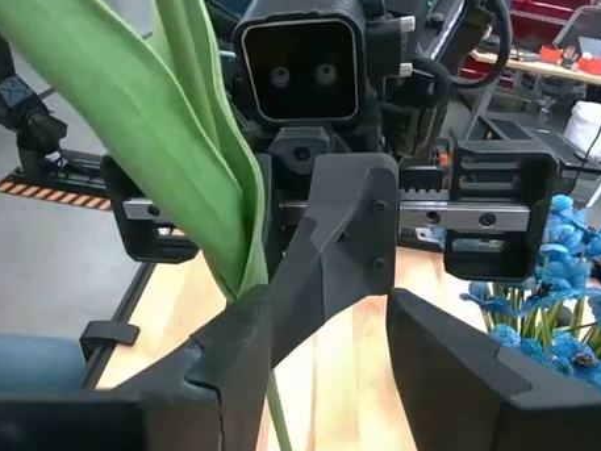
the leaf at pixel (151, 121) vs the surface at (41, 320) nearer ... The leaf at pixel (151, 121).
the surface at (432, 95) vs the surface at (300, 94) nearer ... The surface at (300, 94).
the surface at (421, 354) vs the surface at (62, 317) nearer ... The surface at (421, 354).
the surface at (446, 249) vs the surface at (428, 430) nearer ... The surface at (428, 430).
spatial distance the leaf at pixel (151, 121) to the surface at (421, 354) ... 2.9 inches.
